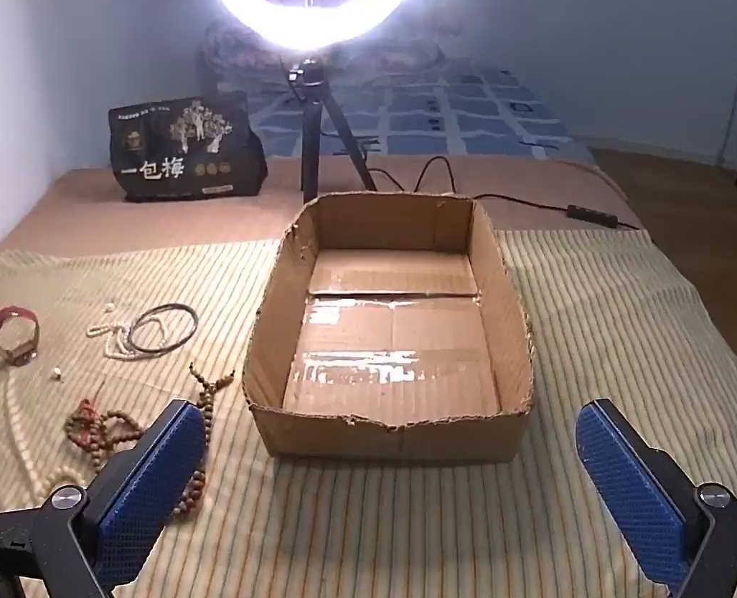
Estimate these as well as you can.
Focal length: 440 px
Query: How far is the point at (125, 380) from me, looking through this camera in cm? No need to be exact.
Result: 33 cm
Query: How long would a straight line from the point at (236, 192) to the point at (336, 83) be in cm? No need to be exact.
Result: 75 cm
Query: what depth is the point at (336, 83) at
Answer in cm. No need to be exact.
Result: 116 cm
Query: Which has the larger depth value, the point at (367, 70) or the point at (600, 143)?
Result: the point at (600, 143)
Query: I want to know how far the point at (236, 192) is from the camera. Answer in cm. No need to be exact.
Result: 59 cm
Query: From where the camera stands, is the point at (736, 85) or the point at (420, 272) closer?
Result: the point at (420, 272)
